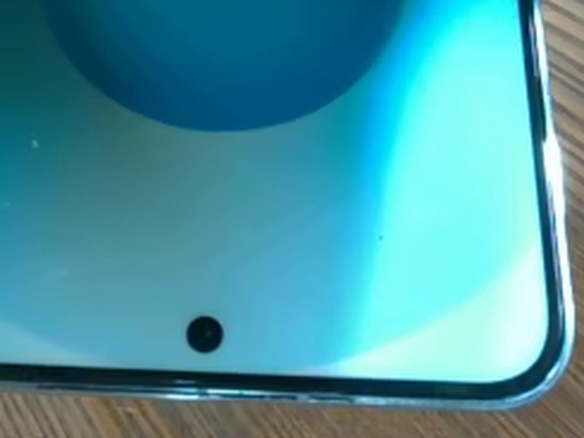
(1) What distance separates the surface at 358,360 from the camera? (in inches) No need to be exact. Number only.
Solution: 3
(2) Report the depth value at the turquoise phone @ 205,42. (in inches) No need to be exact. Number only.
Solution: 3
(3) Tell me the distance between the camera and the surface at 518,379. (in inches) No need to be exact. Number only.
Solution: 3
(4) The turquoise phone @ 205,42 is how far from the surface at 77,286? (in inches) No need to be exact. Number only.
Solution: 1
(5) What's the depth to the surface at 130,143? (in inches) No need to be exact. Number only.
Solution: 3
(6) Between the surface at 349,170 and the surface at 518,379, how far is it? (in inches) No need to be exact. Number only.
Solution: 1
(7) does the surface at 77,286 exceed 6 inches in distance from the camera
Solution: Nope
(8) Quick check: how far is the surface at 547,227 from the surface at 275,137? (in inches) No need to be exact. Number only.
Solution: 1
